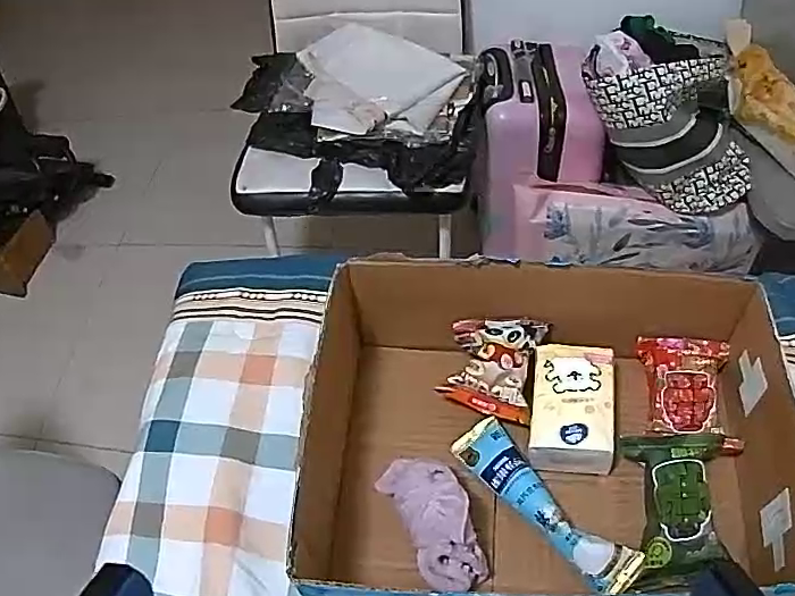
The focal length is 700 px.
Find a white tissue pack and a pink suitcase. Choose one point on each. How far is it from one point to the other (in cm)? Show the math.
White tissue pack: at (571, 404), depth ≈ 52.4 cm
Pink suitcase: at (541, 143), depth ≈ 123.6 cm
Gap in the image plane ≈ 46.1 cm
Depth gap = 123.6 − 52.4 = 71.2 cm
Distance = √(gap in the image plane² + depth gap²) = √(46.1² + 71.2²) = 84.8 cm
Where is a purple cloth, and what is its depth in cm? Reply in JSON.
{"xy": [440, 522], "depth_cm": 46.6}
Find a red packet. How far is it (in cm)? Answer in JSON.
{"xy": [685, 386], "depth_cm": 54.3}
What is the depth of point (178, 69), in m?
2.254
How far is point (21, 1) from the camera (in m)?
2.848
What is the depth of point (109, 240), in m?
1.771
